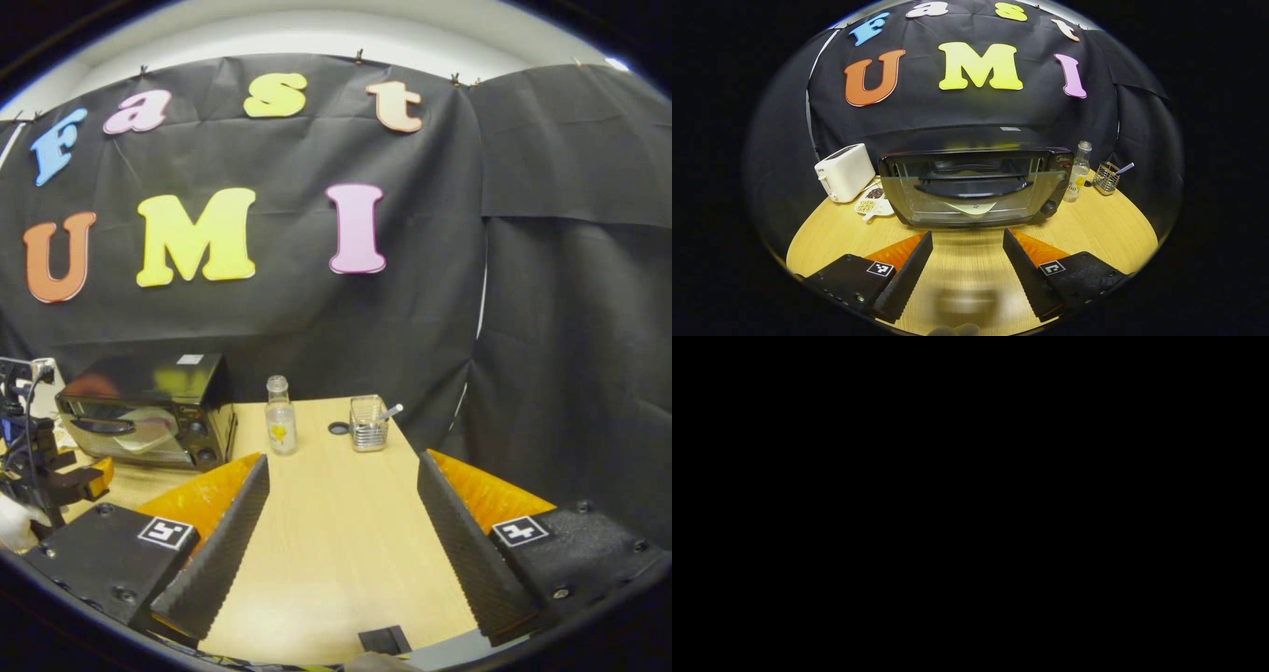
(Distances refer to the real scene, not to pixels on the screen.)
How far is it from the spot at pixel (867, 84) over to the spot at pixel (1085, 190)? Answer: As the crow flies, the spot at pixel (867, 84) to the spot at pixel (1085, 190) is 0.88 metres.
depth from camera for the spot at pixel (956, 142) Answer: The estimated depth of the spot at pixel (956, 142) from the camera is 0.24 metres.
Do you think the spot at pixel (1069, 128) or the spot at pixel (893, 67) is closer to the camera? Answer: From the camera's viewpoint, the closer of the spot at pixel (1069, 128) and the spot at pixel (893, 67) is the spot at pixel (893, 67).
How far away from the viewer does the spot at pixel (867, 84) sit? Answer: The distance between the lens and the spot at pixel (867, 84) is 0.39 metres.
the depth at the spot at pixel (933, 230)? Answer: From the lens, the spot at pixel (933, 230) is about 0.27 metres away.
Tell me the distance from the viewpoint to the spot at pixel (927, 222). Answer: From where the picture was taken, the spot at pixel (927, 222) is about 0.26 metres away.
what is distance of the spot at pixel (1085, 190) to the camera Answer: The spot at pixel (1085, 190) appears at a camera distance of 0.35 metres.
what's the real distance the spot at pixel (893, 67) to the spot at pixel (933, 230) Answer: The straight-line distance between the spot at pixel (893, 67) and the spot at pixel (933, 230) is 0.64 metres.
